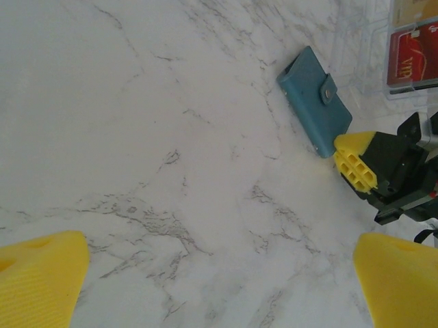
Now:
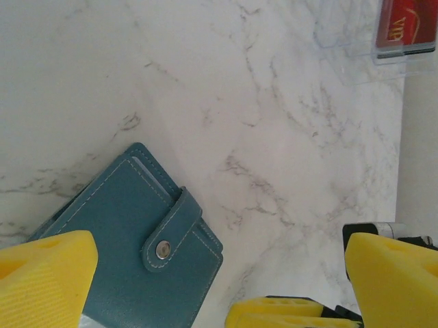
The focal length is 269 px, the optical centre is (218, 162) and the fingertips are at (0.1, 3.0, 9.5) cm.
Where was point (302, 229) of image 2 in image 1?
[329, 257]
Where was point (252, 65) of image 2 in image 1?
[272, 107]
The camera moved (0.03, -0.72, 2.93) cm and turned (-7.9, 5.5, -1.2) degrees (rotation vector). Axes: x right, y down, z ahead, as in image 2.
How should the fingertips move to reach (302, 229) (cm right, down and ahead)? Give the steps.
Match in image 1: (329, 257)
Lens distortion: small, but the shift is too small to rely on once the turn is undone
Estimated depth ~ 29.7 cm
Right of the camera = (x - centre x) * depth / focal length = (302 - 218) * 29.7 / 269 = 9.3 cm
Down from the camera = (y - centre y) * depth / focal length = (229 - 162) * 29.7 / 269 = 7.4 cm
Offset = (right, down, depth) - fingertips = (9.3, 7.4, 29.7) - (0.1, 3.0, 9.5) = (9.2, 4.4, 20.2) cm
If I closed now, would that point be between the fingertips? no
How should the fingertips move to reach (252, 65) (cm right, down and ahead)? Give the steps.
Match in image 1: (272, 107)
Lens distortion: small
With the camera's turn undone = (272, 107) rotated by (7.9, -5.5, 1.2) degrees = (249, 69)
Disparity in y = 69 - 65 = 4 px, too small to triangulate
Estimated depth ~ 22.5 cm
Right of the camera = (x - centre x) * depth / focal length = (252 - 218) * 22.5 / 269 = 2.8 cm
Down from the camera = (y - centre y) * depth / focal length = (65 - 162) * 22.5 / 269 = -8.1 cm
Offset = (right, down, depth) - fingertips = (2.8, -8.1, 22.5) - (0.1, 3.0, 9.5) = (2.7, -11.1, 13.0) cm
If I closed now, would that point be between the fingertips? no
